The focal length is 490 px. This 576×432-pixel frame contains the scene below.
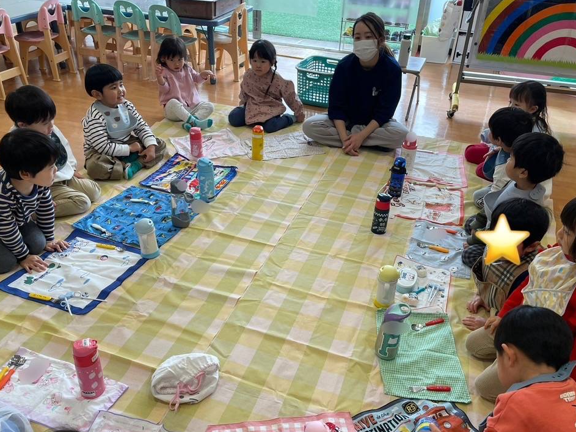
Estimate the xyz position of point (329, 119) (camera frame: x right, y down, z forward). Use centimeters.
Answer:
(29, -68, 351)

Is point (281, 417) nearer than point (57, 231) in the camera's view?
Yes

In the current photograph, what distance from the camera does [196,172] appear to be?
124 inches

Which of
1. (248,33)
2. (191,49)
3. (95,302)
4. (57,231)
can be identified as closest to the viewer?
(95,302)

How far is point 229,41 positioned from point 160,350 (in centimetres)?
365

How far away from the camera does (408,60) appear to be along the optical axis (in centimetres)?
419

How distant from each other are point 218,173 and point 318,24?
3991 millimetres

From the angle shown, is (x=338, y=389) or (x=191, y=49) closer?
(x=338, y=389)

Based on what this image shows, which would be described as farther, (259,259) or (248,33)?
(248,33)

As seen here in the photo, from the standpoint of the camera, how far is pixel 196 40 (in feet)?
16.4

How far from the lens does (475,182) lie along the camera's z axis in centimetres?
316

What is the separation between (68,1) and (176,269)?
4.16m

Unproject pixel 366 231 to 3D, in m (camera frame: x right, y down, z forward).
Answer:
(0.43, 0.08, 2.66)

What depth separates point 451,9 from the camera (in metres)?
5.43

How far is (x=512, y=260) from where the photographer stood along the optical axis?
1.65 m

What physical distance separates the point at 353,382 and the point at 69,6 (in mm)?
4854

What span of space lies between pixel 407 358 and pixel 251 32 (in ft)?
17.9

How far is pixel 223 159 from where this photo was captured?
3306mm

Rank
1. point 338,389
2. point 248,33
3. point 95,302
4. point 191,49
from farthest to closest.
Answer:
point 248,33 > point 191,49 > point 95,302 > point 338,389

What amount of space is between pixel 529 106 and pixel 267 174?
62.6 inches

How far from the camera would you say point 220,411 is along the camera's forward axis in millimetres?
1704

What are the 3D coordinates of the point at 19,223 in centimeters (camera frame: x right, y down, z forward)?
(-123, 3, 226)

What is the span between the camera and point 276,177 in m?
3.14
